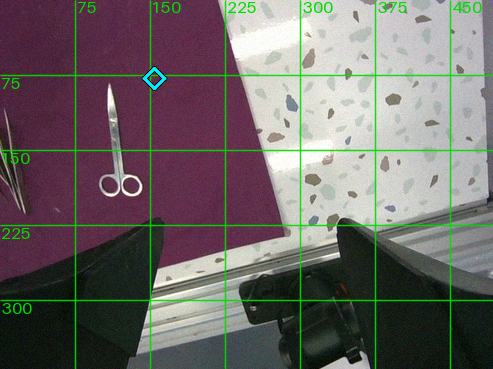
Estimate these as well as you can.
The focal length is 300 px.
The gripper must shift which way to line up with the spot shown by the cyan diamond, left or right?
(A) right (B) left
(B) left

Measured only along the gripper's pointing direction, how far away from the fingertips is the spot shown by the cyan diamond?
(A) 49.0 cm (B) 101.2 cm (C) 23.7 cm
(C) 23.7 cm

